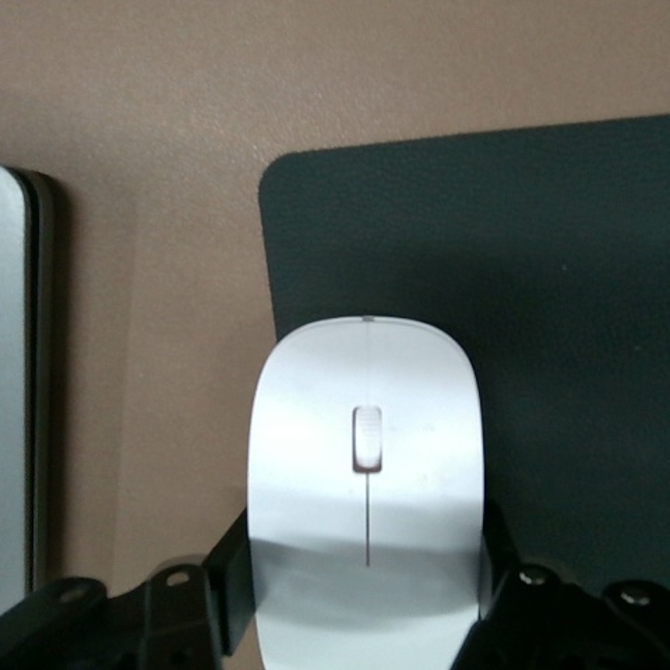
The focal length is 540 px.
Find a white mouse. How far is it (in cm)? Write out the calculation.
Position in the image: (366, 473)
Opposite edges: (249, 493), (482, 493)
Size in pixels = 482 - 249 = 233 px
Actual size ≈ 5.5 cm
Depth = focal length * actual size / size in pixels = 540 * 5.5 / 233 = 12.7 cm
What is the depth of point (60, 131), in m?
0.147
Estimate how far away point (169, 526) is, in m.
0.167
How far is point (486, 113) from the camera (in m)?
0.135
